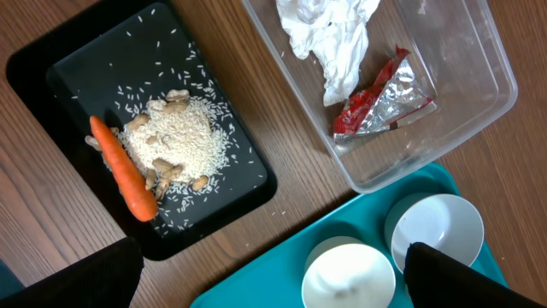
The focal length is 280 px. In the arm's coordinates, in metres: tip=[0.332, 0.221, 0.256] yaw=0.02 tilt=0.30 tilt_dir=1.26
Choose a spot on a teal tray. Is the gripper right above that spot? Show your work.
Teal tray: at (262, 286)
Spot straight below the gripper: (253, 145)
Gap right in the image ≈ 0.011 m
Gap up in the image ≈ -0.199 m
Image right, in the arm's axes = (cos(yaw), sin(yaw)) = (cos(0.02), sin(0.02)) = (1.000, 0.020)
Image up, in the arm's axes = (-sin(yaw), cos(yaw)) = (-0.020, 1.000)
Move = gap right · image right + gap up · image up = 0.011 · (1.000, 0.020) + (-0.199) · (-0.020, 1.000) = (0.015, -0.199) m
New position = tip + move = (0.332, 0.221) + (0.015, -0.199) = (0.347, 0.022) m
Distance to move = √(0.015² + (-0.199)²) = 0.200 m
Lined up (within 0.02 m)? 0.200 ≥ 0.02, so no
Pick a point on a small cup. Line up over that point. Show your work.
Small cup: at (348, 281)
Spot straight below the gripper: (253, 145)
Gap right in the image ≈ 0.130 m
Gap up in the image ≈ -0.193 m
Image right, in the arm's axes = (cos(yaw), sin(yaw)) = (cos(0.02), sin(0.02)) = (1.000, 0.020)
Image up, in the arm's axes = (-sin(yaw), cos(yaw)) = (-0.020, 1.000)
Move = gap right · image right + gap up · image up = 0.130 · (1.000, 0.020) + (-0.193) · (-0.020, 1.000) = (0.134, -0.190) m
New position = tip + move = (0.332, 0.221) + (0.134, -0.190) = (0.466, 0.031) m
Distance to move = √(0.134² + (-0.190)²) = 0.232 m
Already lined up (within 0.02 m)? 0.232 ≥ 0.02, so no
